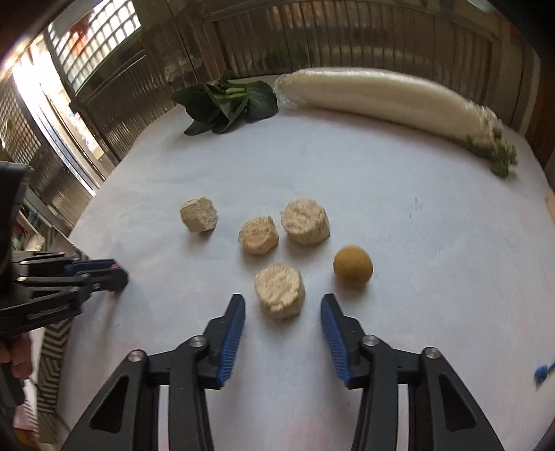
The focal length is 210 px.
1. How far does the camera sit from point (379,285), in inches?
Relative to the camera, point (379,285) sits at a depth of 4.9 inches.
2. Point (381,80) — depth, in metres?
Point (381,80) appears at a camera distance of 0.170 metres.
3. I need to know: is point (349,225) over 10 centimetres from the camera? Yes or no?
yes
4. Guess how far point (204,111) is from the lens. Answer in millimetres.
In this image, the depth of point (204,111) is roughly 281 millimetres.
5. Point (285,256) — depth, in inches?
The camera is separated from point (285,256) by 5.9 inches.
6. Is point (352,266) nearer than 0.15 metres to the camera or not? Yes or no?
yes
